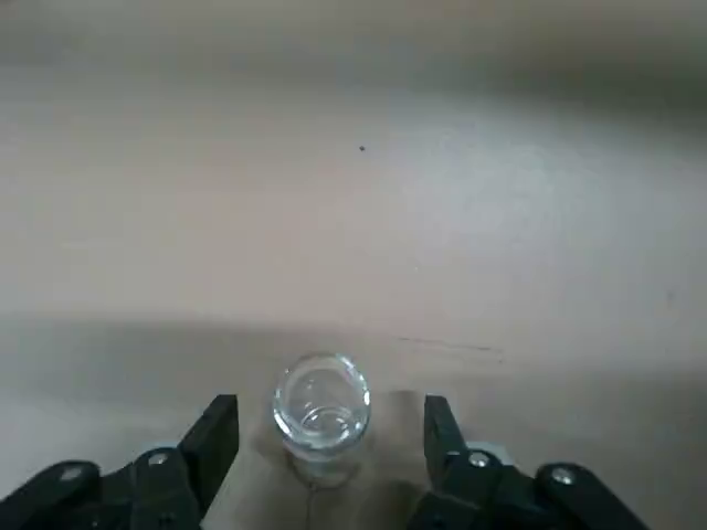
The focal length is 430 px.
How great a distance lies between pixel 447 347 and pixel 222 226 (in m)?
0.125

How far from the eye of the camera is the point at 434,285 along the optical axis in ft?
0.660

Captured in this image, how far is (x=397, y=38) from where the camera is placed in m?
0.300

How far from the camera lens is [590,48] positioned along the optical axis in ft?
0.973

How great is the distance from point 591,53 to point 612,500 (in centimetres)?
30.7

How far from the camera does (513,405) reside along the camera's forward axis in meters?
0.174

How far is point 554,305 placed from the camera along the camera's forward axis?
19.7cm

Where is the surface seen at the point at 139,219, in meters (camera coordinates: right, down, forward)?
(-0.110, -0.027, 0.218)

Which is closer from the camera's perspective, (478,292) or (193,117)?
(478,292)

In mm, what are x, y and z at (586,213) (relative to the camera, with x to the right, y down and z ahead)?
(121, -30, 223)

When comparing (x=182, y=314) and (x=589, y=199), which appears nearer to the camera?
(x=182, y=314)

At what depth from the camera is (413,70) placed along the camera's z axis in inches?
11.09

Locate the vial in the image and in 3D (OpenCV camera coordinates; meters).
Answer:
(323, 410), at (-0.008, 0.036, 0.110)

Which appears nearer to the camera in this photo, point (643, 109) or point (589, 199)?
point (589, 199)

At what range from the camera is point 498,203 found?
0.226 m

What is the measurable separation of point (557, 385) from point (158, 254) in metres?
0.191

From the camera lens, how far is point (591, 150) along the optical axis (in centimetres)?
24.7

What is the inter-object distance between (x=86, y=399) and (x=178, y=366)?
37 millimetres
